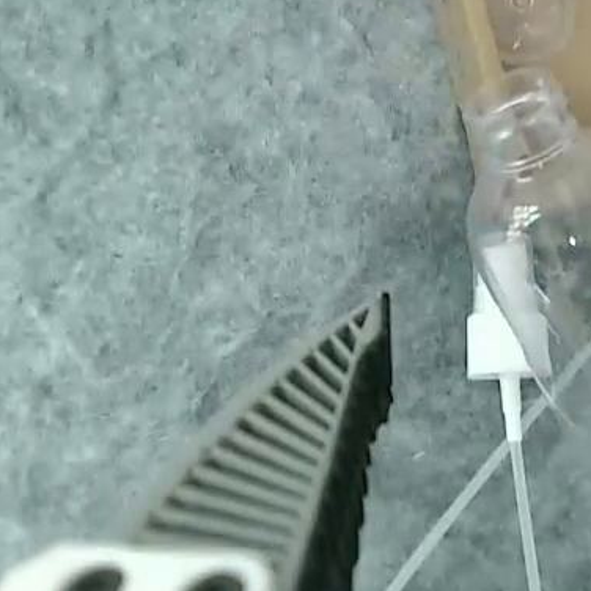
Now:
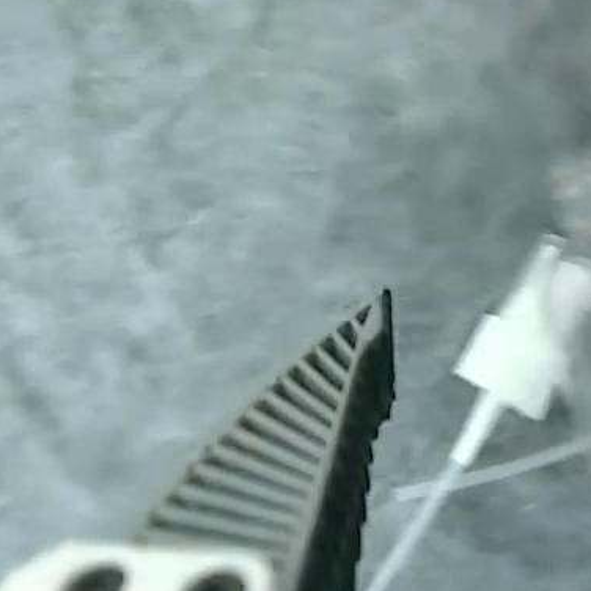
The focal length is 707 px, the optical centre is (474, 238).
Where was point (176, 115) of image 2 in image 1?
[55, 185]
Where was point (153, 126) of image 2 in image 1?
[36, 198]
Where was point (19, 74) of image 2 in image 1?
out of view
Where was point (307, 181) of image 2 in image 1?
[172, 215]
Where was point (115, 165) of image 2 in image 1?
[9, 236]
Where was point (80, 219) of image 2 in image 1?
out of view
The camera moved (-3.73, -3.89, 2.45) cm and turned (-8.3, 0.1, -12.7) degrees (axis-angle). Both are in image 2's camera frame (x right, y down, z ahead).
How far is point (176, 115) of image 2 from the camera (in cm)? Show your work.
Same point in image 1: (55, 185)
Lens distortion: small
With the camera's turn undone = (55, 185) rotated by (8.3, -0.1, 12.7) degrees = (74, -14)
Shift in y = -14 − 115 = -129 px
Pixels from centre = -14 − 238 = -252 px
Depth = (focal length × move down − pixels from centre × move ahead) / shift = (707 × (-3.89) − (-252) × 2.45) / (-129) = (-2750.23 − (-617.4)) / (-129) = -2132.83 / (-129) = 16.5 cm
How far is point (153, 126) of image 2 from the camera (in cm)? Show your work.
Same point in image 1: (36, 198)
Lens distortion: small
With the camera's turn undone = (36, 198) rotated by (8.3, -0.1, 12.7) degrees = (53, -5)
Shift in y = -5 − 126 = -131 px
Pixels from centre = -5 − 238 = -243 px
Depth = (focal length × move down − pixels from centre × move ahead) / shift = (707 × (-3.89) − (-243) × 2.45) / (-131) = (-2750.23 − (-595.35)) / (-131) = -2154.88 / (-131) = 16.4 cm
